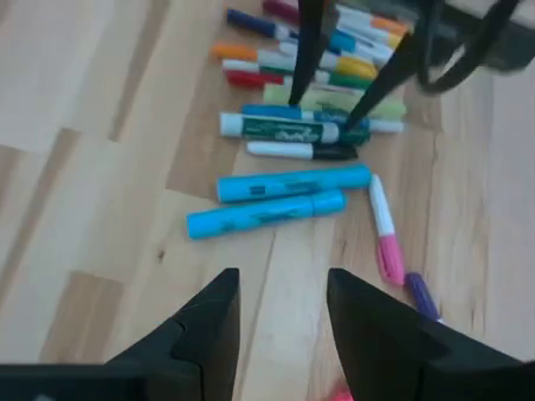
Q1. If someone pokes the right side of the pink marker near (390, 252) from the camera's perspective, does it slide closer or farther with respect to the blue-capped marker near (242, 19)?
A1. Closer.

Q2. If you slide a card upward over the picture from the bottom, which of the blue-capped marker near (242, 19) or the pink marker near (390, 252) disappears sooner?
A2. The pink marker.

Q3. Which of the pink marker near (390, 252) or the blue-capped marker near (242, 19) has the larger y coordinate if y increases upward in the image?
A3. The blue-capped marker.

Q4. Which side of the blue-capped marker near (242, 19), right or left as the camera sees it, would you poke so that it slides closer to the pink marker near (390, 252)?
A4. Left.

